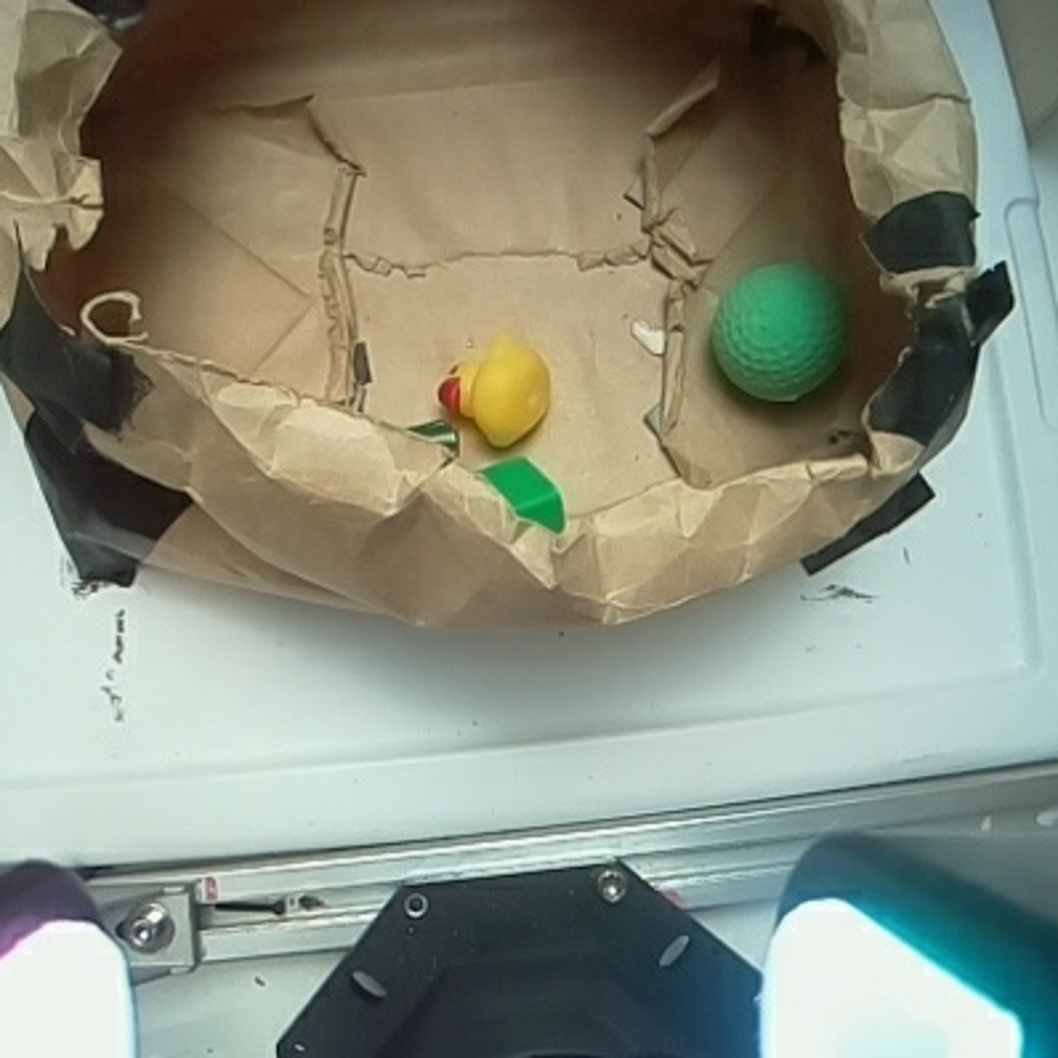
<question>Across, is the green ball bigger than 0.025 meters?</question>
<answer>yes</answer>
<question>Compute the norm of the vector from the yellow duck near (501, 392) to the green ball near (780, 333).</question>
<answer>0.085 meters</answer>
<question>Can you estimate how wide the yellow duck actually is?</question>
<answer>0.030 meters</answer>
